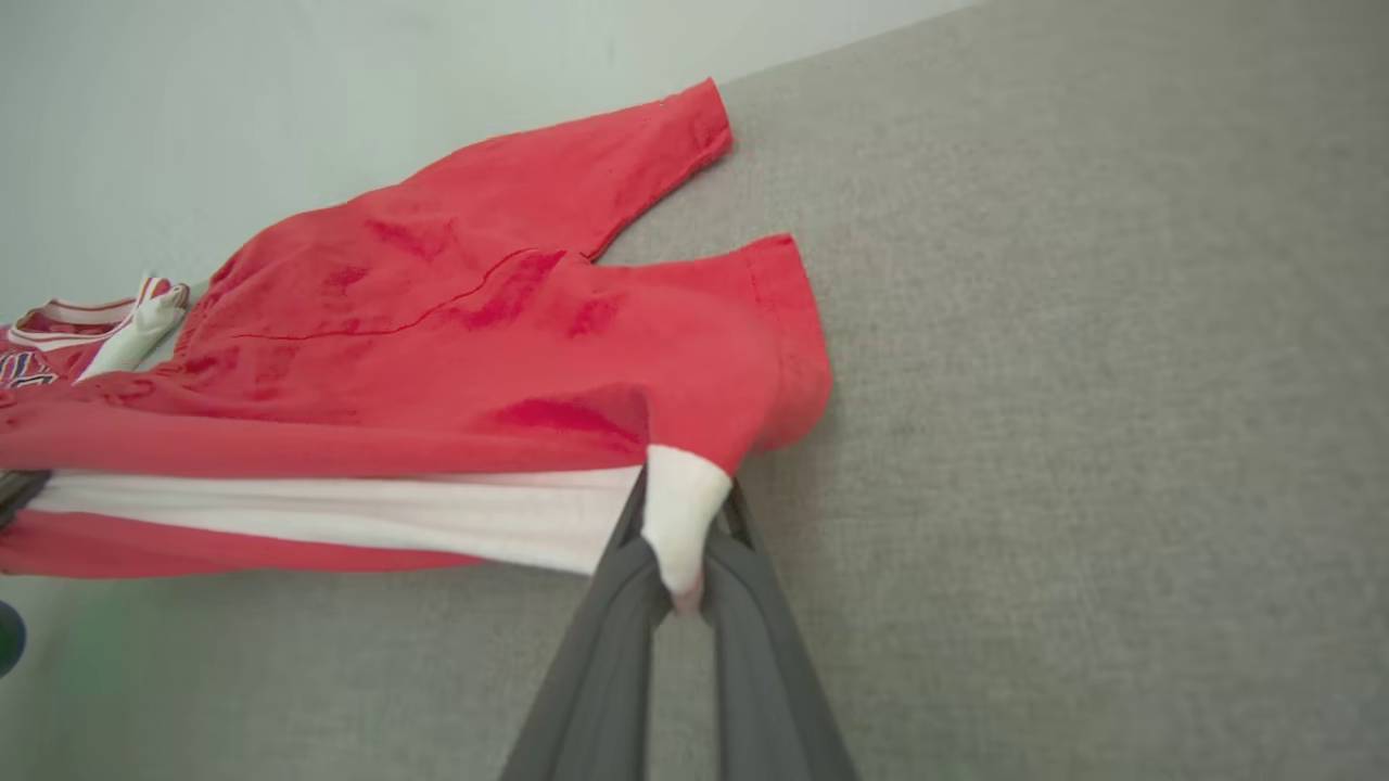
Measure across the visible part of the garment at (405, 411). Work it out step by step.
Physical size ≈ 20.3 cm
Edge pixels: (171, 474), (814, 304)
Apparent size = √((814 − 171)² + (474 − 304)²) = 665 px
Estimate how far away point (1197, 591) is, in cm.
11.0
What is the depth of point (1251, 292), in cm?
14.1
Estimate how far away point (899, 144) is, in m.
0.223
